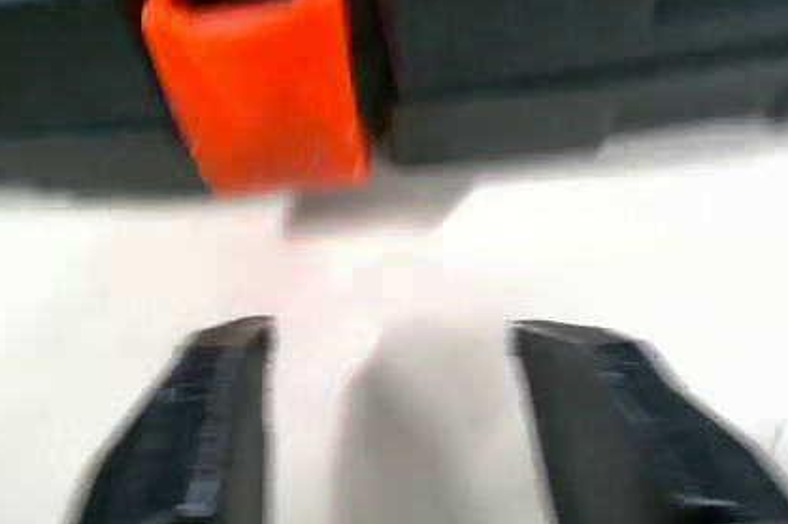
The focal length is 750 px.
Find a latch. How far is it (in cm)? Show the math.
Position in the image: (261, 74)
Edges: (162, 92), (352, 65)
Size in pixels = √((352 - 162)² + (92 - 65)²) = 192 px
Real size ≈ 2.7 cm
Distance = focal length · real size / size in pixels = 750 · 2.7 / 192 = 10.5 cm
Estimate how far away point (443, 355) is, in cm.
12.3
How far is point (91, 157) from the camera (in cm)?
12.6
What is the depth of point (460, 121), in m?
0.121
